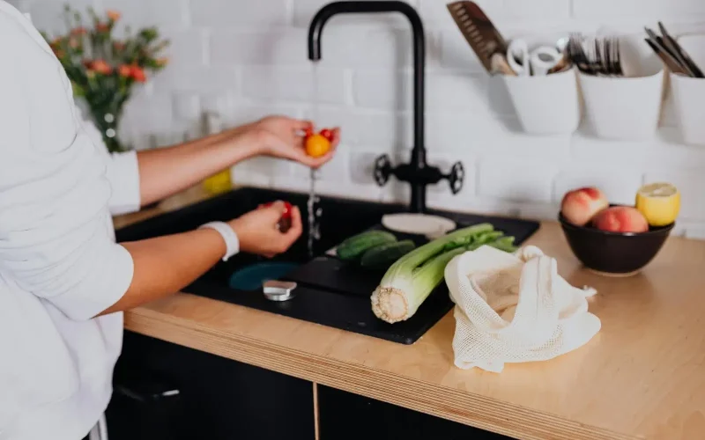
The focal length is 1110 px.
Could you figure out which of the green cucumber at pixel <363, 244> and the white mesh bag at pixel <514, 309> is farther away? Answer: The green cucumber is further.
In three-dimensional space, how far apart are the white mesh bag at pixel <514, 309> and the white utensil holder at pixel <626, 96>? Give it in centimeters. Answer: It comes to 45.7 cm.
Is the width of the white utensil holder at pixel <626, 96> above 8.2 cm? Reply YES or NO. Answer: YES
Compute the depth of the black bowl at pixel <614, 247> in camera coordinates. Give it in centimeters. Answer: 160.7 cm or so.
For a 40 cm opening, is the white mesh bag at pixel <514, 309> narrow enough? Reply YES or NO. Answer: YES
